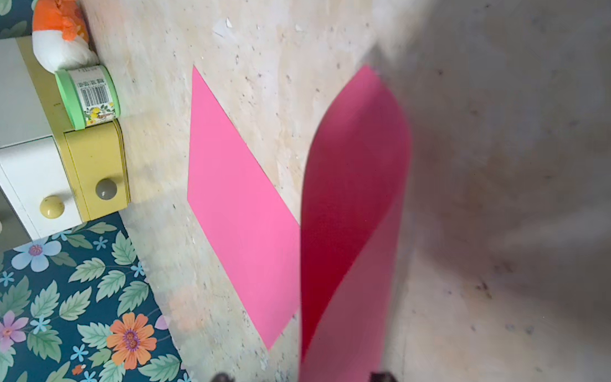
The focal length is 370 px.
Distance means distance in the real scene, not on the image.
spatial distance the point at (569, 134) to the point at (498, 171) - 1.8cm.
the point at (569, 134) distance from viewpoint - 8.0cm.
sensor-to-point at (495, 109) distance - 9.1cm.
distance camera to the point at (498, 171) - 9.5cm.
